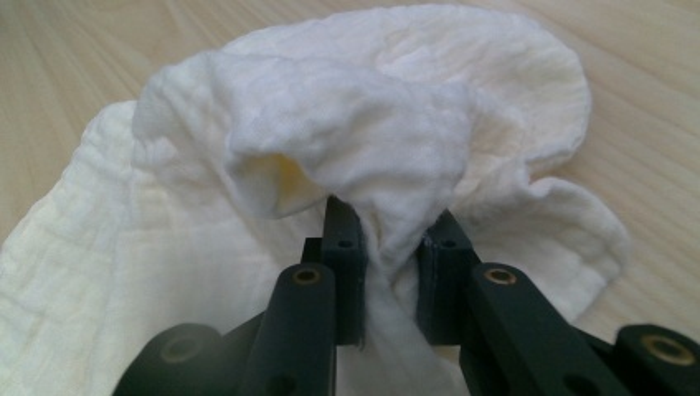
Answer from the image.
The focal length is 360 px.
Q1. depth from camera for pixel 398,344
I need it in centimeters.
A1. about 8.3 centimeters

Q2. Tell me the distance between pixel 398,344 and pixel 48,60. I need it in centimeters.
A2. about 23.8 centimeters

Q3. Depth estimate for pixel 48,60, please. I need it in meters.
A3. about 0.197 meters

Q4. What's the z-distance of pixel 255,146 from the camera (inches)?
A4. about 3.7 inches

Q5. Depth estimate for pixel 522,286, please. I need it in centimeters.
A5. about 6.7 centimeters

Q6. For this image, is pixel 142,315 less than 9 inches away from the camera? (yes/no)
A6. yes

